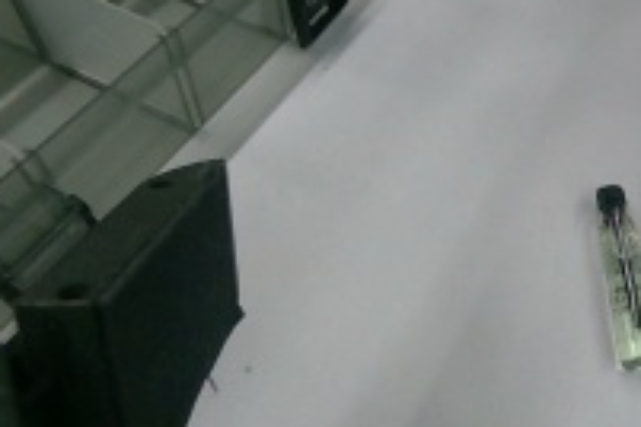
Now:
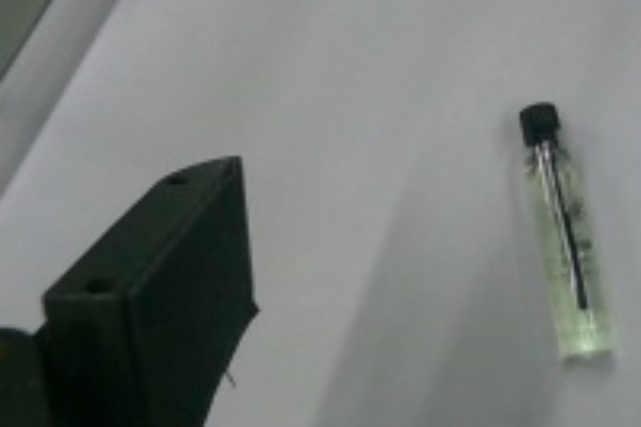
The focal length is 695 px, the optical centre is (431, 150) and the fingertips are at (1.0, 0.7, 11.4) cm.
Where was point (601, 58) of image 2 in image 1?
out of view
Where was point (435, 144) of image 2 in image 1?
[529, 205]
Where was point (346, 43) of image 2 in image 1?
[466, 130]
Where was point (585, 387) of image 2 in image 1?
[636, 395]
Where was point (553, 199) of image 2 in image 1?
[619, 250]
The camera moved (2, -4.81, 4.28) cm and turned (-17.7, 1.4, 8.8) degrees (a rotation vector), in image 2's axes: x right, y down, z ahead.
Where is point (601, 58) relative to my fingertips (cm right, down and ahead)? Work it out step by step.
Match in image 1: out of view, so can't triangulate
Depth by eye: about 15.8 cm
Right of the camera = (x - centre x) * depth / focal length = (601 - 431) * 15.8 / 695 = 3.9 cm
Down from the camera = (y - centre y) * depth / focal length = (58 - 150) * 15.8 / 695 = -2.1 cm
From the fingertips = (right, down, depth) - fingertips = (3.9, -2.1, 15.8) - (1.0, 0.7, 11.4) = (2.9, -2.8, 4.4) cm
Between the fingers? no
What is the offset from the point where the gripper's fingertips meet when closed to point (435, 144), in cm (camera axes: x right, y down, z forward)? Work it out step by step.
Match in image 1: (529, 205)
Lens distortion: small
With the camera's turn undone = (529, 205) rotated by (17.7, -1.4, -8.8) degrees = (505, -27)
Shift in y = -27 - 144 = -171 px
Pixels from centre = -27 - 150 = -177 px
Depth = (focal length * move down - pixels from centre * move ahead) / shift = (695 * (-4.81) - (-177) * 4.28) / (-171) = (-3342.95 - (-757.56)) / (-171) = -2585.39 / (-171) = 15.1 cm
Right of the camera = (x - centre x) * depth / focal length = (435 - 431) * 15.1 / 695 = 0.1 cm
Down from the camera = (y - centre y) * depth / focal length = (144 - 150) * 15.1 / 695 = -0.1 cm
From the fingertips = (right, down, depth) - fingertips = (0.1, -0.1, 15.1) - (1.0, 0.7, 11.4) = (-0.9, -0.8, 3.7) cm
Between the fingers? no
